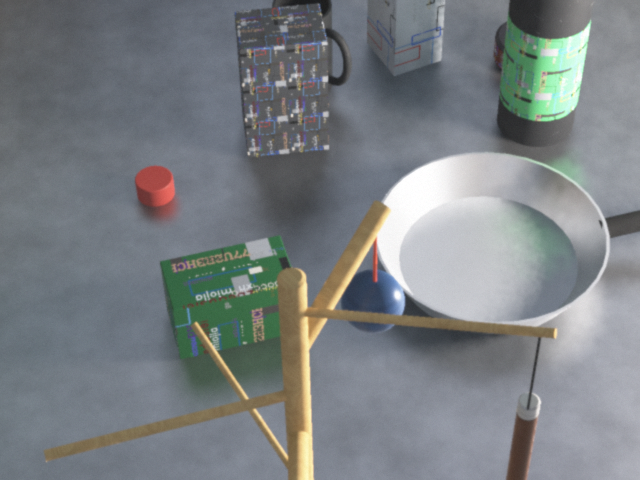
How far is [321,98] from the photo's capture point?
1468mm

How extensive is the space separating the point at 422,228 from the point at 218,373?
0.281 meters

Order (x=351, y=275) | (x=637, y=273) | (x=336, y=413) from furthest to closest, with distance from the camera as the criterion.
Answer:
1. (x=637, y=273)
2. (x=336, y=413)
3. (x=351, y=275)

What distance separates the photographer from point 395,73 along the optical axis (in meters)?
1.607

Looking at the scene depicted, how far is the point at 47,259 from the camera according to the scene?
1.418m

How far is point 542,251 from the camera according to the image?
1409 mm

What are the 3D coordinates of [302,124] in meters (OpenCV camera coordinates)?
(-0.019, -0.128, 1.492)

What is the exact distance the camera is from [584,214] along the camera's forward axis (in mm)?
1407

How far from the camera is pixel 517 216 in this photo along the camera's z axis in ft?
4.739

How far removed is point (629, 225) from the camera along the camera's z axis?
1377 millimetres

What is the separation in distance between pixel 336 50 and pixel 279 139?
196 millimetres

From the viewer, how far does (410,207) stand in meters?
1.436

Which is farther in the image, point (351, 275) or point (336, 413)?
point (336, 413)

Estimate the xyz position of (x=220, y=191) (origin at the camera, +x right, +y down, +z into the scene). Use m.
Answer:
(-0.110, -0.054, 1.483)

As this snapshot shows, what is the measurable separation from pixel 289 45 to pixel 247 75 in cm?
5.8

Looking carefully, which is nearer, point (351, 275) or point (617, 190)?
point (351, 275)

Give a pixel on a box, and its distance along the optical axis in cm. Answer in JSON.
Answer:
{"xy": [225, 295], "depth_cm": 128.1}

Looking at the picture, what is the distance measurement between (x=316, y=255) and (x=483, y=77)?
34.7cm
